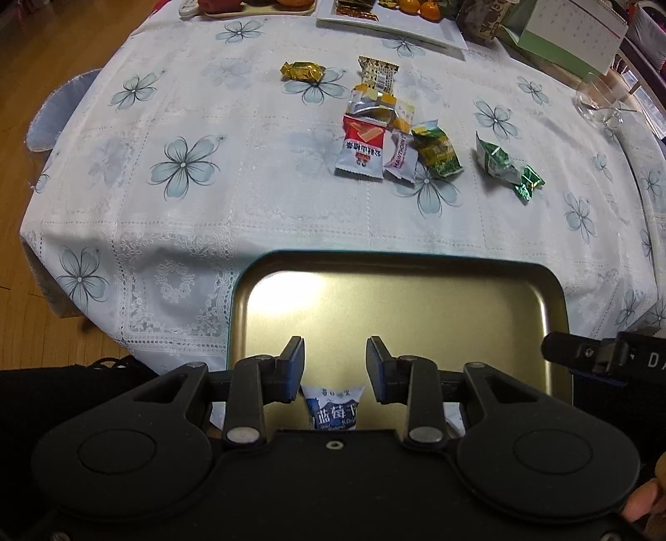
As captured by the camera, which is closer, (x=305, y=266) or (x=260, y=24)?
(x=305, y=266)

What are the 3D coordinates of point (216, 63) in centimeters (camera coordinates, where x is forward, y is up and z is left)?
(32.2, 27.4, 15.8)

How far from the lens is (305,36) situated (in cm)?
35.3

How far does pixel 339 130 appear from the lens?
308mm

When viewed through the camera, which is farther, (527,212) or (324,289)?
(527,212)

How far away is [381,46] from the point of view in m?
0.36

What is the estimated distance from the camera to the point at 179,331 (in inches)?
10.78

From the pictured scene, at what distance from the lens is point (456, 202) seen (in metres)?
0.30

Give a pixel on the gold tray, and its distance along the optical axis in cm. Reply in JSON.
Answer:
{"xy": [558, 291], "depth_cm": 25.1}

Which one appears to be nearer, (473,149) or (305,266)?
(305,266)

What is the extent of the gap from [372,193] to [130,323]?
0.28m

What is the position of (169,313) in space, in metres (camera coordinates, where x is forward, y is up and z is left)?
(0.276, -0.042, 0.166)

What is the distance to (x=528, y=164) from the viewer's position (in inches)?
13.18

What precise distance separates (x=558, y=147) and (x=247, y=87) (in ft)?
1.48

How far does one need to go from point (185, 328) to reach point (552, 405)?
0.976 ft

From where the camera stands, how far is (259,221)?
0.27 meters

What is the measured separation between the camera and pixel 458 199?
30.1 centimetres

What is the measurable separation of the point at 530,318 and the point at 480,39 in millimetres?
507
